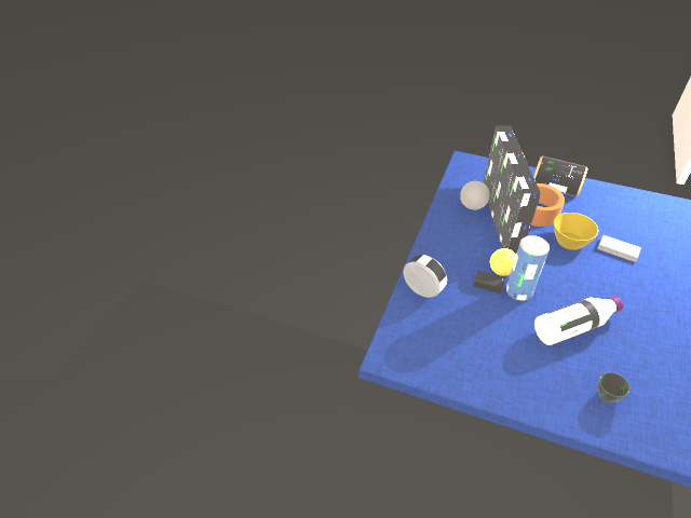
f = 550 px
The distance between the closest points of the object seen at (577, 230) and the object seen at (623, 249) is 0.8 inches.
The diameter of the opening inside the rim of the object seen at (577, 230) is 3.5 inches.
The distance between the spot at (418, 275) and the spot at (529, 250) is 8.3 inches.
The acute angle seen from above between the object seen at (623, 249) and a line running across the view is 31°.
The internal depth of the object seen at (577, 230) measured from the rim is 1.7 inches.
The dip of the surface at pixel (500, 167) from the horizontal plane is 90°.
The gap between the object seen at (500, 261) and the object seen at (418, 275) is 4.5 inches.
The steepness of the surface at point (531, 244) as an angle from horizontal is 1°.
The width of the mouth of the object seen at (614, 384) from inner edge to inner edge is 1.8 inches.
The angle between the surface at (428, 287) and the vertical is 0°.
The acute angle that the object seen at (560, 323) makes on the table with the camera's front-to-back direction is 67°.
